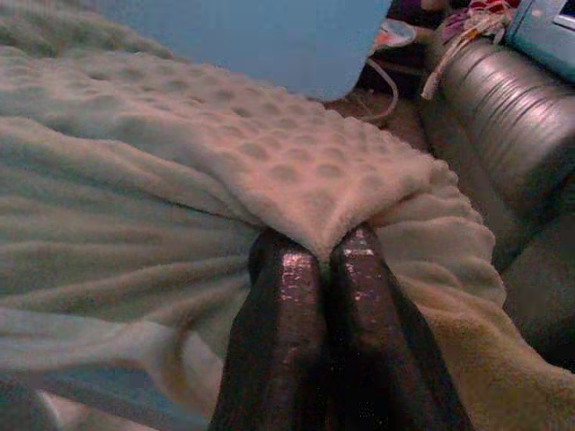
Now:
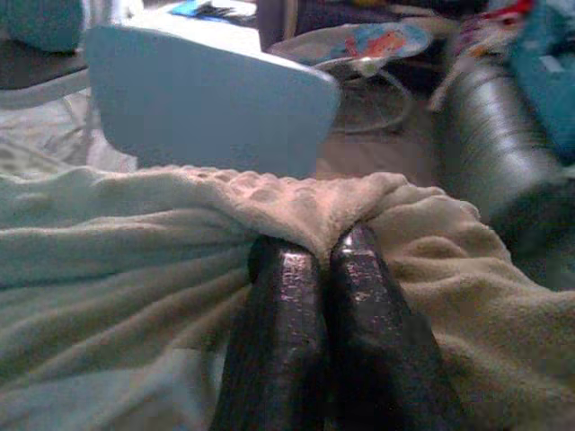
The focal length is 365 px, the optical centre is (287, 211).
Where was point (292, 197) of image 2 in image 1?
moved
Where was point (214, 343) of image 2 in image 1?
on the gripper
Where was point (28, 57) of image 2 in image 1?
out of view
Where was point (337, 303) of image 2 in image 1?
on the gripper
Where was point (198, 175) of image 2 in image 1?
moved
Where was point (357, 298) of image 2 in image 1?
on the gripper
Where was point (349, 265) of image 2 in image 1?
on the gripper
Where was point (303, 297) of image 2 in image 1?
on the gripper
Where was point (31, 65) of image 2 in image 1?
out of view
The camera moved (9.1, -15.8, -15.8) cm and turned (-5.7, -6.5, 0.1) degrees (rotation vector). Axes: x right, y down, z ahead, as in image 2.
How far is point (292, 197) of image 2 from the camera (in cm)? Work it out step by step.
Same point in image 1: it moved, so can't triangulate
Depth ≈ 10.3 cm
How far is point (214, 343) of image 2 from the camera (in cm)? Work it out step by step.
Same point in image 1: it moves with the camera, so can't triangulate
Depth ≈ 8.2 cm
